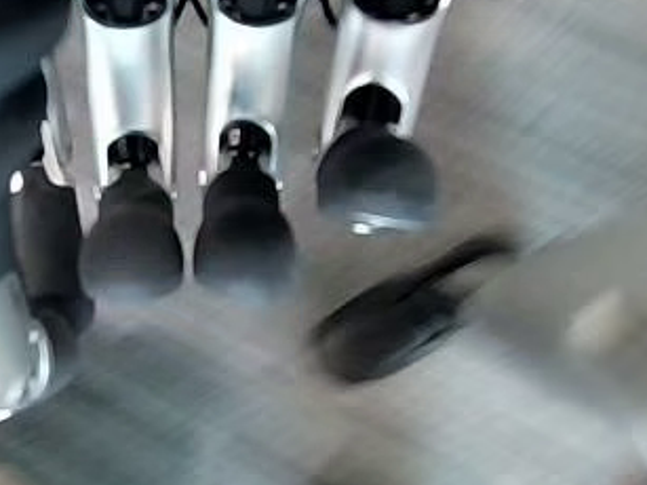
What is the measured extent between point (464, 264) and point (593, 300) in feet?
0.909

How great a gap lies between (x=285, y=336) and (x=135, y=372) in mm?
161

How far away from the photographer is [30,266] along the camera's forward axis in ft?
0.448

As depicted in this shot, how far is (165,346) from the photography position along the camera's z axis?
660 millimetres

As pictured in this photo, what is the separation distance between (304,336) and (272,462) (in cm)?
13.5

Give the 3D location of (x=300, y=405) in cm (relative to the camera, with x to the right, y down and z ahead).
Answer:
(-2.3, 16.2, 66.4)

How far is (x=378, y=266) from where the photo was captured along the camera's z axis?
644mm

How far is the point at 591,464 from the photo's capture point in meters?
0.661

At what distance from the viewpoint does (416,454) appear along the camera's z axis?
0.666 meters

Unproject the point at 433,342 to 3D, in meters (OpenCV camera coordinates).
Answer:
(0.093, 0.090, 0.630)

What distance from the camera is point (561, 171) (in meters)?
0.620

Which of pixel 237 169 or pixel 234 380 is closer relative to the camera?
pixel 237 169

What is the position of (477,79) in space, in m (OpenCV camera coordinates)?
(0.123, -0.136, 0.613)

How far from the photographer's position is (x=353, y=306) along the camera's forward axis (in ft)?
2.076

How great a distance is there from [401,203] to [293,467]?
0.583 m

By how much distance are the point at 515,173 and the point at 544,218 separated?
0.045m

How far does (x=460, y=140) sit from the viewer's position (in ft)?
2.034

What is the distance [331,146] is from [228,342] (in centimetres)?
54.3

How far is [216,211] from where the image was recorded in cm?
14.3
